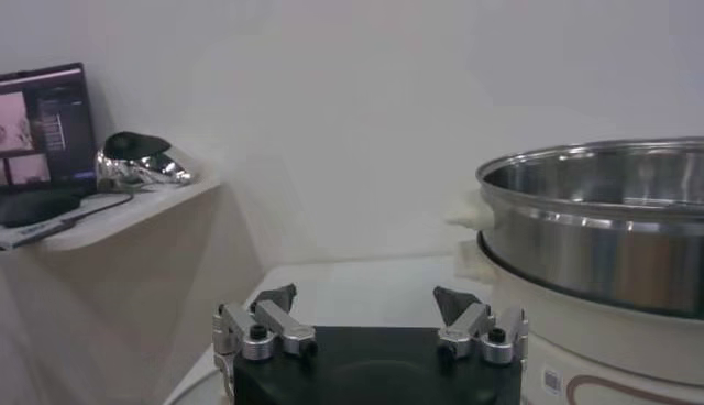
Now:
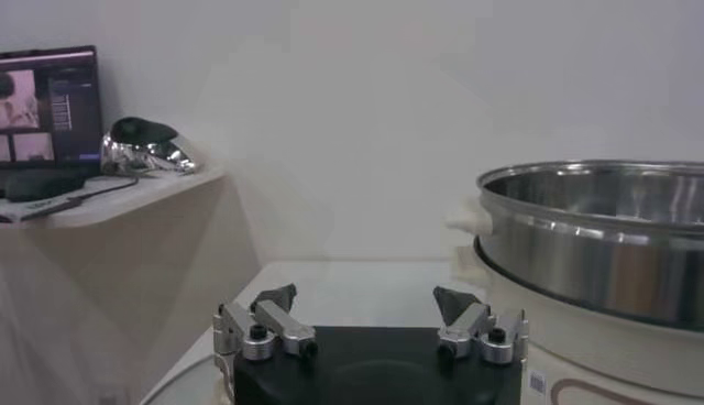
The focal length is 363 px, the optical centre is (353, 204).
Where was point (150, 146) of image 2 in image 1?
[144, 160]
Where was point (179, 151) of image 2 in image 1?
[174, 163]
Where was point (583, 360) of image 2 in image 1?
[598, 356]
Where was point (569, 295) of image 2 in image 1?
[578, 289]
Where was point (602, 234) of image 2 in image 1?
[610, 224]
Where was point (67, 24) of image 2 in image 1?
[52, 43]
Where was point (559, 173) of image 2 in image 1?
[561, 158]
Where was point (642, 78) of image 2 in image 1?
[643, 52]
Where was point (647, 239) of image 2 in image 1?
[658, 226]
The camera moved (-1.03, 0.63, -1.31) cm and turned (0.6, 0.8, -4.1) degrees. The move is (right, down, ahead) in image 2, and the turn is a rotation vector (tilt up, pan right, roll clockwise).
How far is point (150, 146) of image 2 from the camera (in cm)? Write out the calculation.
In image 1: (144, 160)
Lens distortion: small
Without the rotation = (144, 160) rotated by (-0.6, -0.8, 4.1) degrees = (141, 148)
Disparity in x = 141 - 150 = -9 px, too small to triangulate
Depth: about 69.2 cm
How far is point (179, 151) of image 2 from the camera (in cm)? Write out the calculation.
In image 1: (174, 163)
Lens distortion: small
Without the rotation = (174, 163) rotated by (-0.6, -0.8, 4.1) degrees = (171, 154)
Disparity in x = 171 - 179 = -8 px, too small to triangulate
Depth: about 71.0 cm
